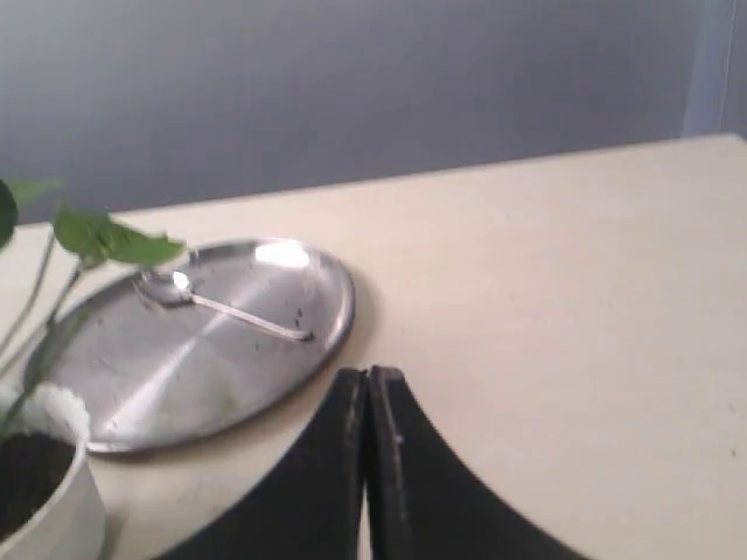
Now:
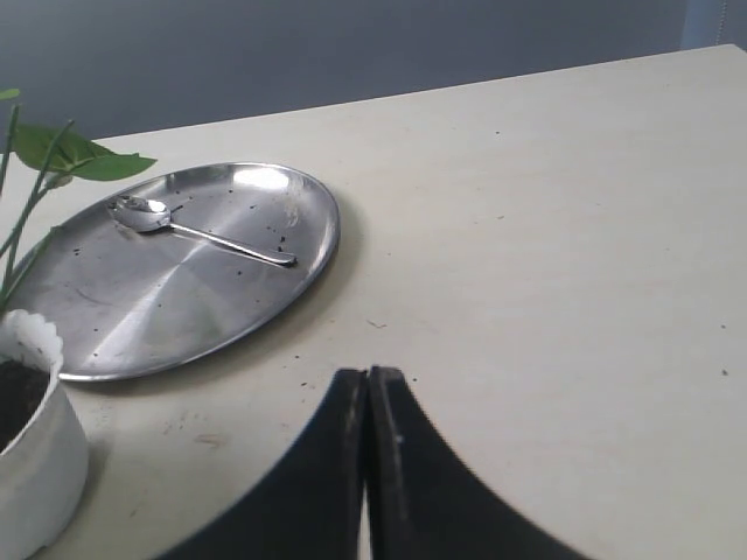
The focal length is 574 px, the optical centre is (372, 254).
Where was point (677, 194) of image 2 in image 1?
[681, 278]
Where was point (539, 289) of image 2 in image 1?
[549, 369]
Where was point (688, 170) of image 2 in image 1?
[690, 255]
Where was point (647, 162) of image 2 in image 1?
[650, 247]
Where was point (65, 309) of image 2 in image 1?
[87, 378]
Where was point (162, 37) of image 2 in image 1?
[191, 120]
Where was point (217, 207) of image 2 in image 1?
[238, 281]
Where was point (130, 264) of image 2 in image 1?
[151, 335]
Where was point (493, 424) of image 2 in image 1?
hidden
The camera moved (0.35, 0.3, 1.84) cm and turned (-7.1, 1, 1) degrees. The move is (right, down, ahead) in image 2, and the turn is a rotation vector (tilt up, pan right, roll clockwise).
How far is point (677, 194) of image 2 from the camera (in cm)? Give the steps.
Match in image 1: (681, 278)
Lens distortion: small
Without the rotation = (681, 278) rotated by (7.1, -1, -1) degrees = (669, 202)
Shift in x = 669 - 677 = -8 px, too small to triangulate
Depth by eye ≈ 42.7 cm
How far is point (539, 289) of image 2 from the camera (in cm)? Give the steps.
Match in image 1: (549, 369)
Lens distortion: small
Without the rotation = (549, 369) rotated by (7.1, -1, -1) degrees = (537, 293)
Shift in y = 293 - 289 = 4 px, too small to triangulate
Depth by eye ≈ 37.0 cm
